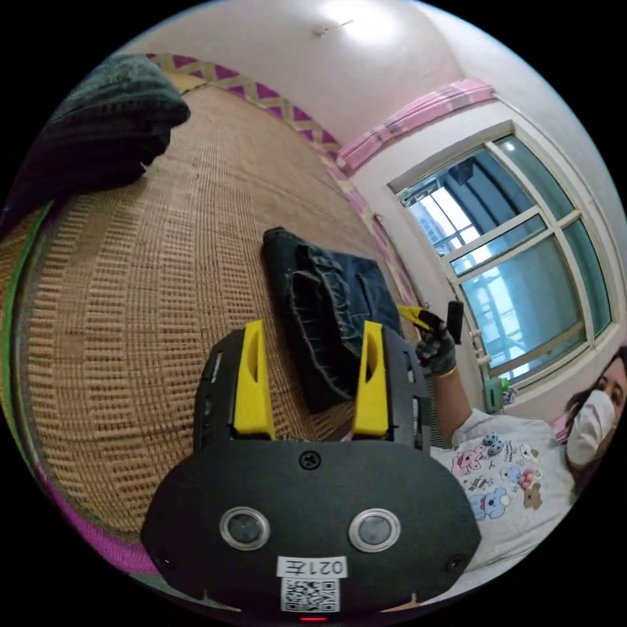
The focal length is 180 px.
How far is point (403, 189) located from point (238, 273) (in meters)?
1.856

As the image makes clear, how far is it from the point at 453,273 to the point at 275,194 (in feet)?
4.922

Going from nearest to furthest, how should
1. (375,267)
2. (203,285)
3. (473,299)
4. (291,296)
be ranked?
(203,285) → (291,296) → (375,267) → (473,299)

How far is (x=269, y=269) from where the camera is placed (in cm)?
23.8

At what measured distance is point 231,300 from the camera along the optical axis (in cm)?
18.6

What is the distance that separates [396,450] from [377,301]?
1.164 ft

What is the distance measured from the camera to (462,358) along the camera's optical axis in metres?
1.097

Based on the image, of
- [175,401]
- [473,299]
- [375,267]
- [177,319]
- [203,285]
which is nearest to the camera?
[175,401]

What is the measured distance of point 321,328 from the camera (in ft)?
0.690

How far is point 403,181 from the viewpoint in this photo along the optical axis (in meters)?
1.327

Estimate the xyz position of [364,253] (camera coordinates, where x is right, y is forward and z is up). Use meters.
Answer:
(0.168, 0.604, 0.225)

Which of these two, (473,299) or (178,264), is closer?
(178,264)

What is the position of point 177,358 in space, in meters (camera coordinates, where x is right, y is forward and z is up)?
(-0.114, 0.124, -0.033)

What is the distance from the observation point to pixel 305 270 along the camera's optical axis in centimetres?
23.8

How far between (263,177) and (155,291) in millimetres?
361

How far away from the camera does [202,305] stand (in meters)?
0.159

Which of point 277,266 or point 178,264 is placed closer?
point 178,264

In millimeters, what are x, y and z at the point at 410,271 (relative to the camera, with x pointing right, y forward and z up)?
(721, 1280, 362)

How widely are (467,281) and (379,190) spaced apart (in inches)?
44.17

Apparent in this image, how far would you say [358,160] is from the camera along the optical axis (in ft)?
4.686

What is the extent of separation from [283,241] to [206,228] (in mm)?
102

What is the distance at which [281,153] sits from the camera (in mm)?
512

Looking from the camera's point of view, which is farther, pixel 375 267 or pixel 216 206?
pixel 375 267
